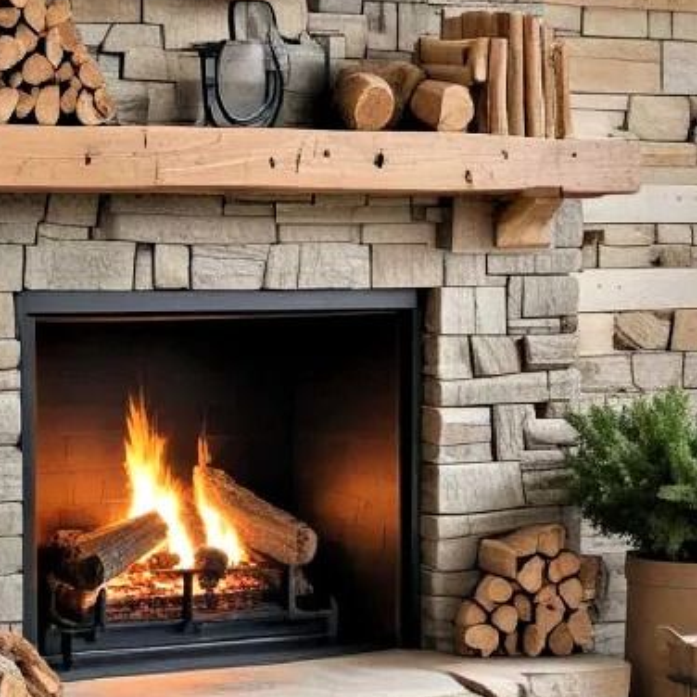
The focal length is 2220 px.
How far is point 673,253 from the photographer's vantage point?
5253mm

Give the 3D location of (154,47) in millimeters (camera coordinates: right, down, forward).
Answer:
(-375, -584, 4292)

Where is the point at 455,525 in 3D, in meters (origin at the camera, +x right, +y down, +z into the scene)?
(0.22, 0.37, 4.65)

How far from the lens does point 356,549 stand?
15.9ft

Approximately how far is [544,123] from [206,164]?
810mm

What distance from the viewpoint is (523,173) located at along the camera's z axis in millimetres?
4456

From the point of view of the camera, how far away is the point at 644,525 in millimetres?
4624

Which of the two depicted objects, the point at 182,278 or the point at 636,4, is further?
the point at 636,4

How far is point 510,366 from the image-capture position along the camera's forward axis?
185 inches

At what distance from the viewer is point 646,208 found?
5.20m

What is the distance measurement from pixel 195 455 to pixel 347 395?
0.36 m

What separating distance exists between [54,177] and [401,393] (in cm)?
105

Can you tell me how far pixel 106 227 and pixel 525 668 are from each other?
124cm

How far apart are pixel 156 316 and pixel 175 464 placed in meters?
0.62

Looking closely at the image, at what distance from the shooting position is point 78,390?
186 inches

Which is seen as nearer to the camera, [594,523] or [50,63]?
[50,63]

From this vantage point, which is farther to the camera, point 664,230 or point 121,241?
point 664,230

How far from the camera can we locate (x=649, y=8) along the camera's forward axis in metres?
5.19

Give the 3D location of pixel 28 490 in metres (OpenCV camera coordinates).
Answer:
(-0.60, 0.27, 4.19)

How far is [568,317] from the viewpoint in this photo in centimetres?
479

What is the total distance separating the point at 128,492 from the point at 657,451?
1.13 meters
